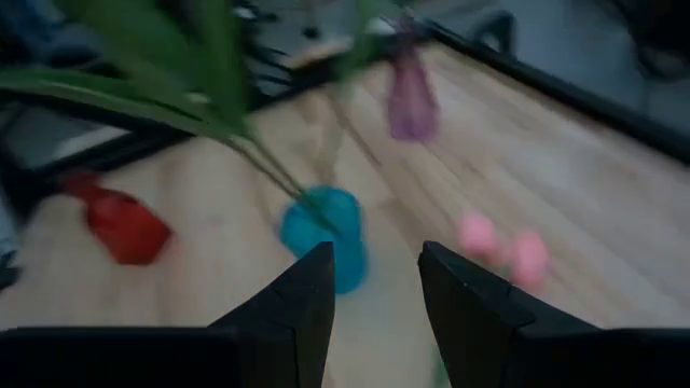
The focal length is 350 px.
If sunlight bounced off a mirror at the red vase @ <123, 224> and landed on the teal vase @ <303, 232>, which way in the frame would the reflected light travel, right or left?
Right.
In standard pixel coordinates, does the red vase @ <123, 224> have a larger x-coordinate than the teal vase @ <303, 232>?
No.
